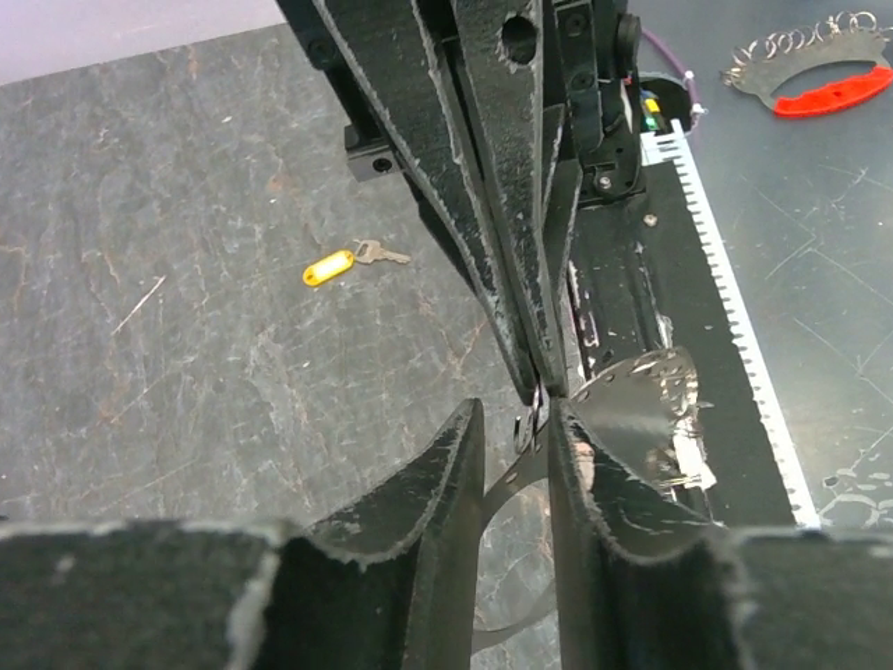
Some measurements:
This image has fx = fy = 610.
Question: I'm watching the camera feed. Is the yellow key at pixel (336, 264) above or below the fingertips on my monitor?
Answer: above

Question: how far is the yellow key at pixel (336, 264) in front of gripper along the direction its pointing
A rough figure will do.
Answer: ~12 inches

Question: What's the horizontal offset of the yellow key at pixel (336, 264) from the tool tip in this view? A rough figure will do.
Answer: 6 inches to the left

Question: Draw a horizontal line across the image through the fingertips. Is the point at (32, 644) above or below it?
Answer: below

